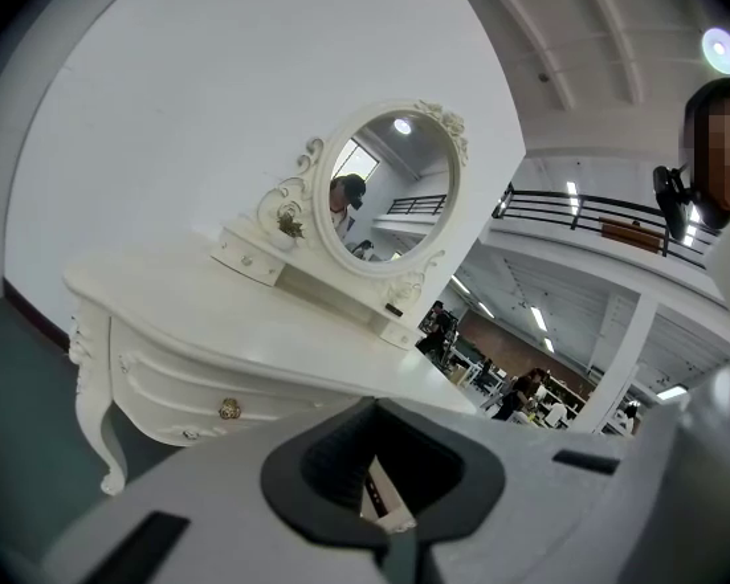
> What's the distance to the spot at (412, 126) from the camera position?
roughly 21.5 inches
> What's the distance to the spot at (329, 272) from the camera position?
roughly 24.4 inches
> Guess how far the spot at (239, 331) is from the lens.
roughly 10.2 inches
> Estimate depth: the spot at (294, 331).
roughly 14.3 inches
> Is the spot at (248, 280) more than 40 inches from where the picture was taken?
no
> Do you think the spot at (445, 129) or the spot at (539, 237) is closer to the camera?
the spot at (445, 129)
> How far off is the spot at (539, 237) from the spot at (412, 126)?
roughly 102.5 inches
